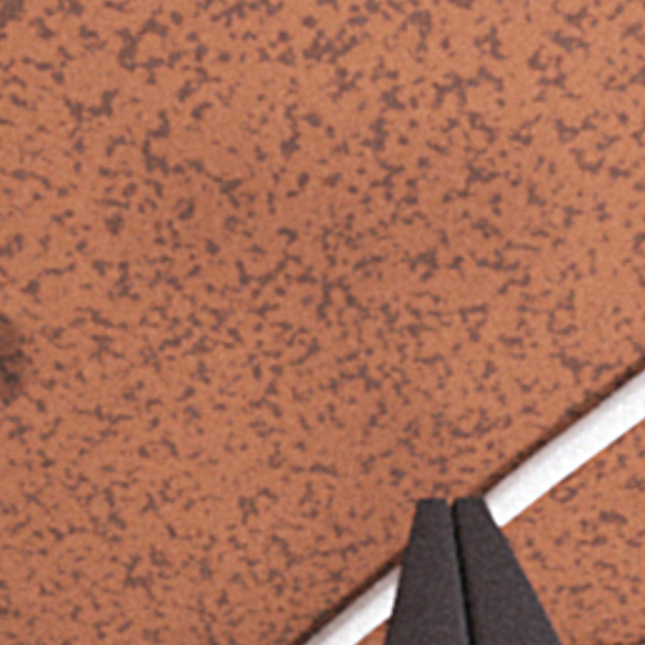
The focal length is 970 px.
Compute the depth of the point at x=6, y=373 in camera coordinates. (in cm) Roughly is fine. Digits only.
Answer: 19
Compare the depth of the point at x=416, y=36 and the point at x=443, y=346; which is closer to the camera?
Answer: point at x=416, y=36
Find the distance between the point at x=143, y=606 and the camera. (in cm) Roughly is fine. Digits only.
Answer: 23
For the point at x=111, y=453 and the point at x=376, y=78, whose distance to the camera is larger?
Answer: point at x=111, y=453
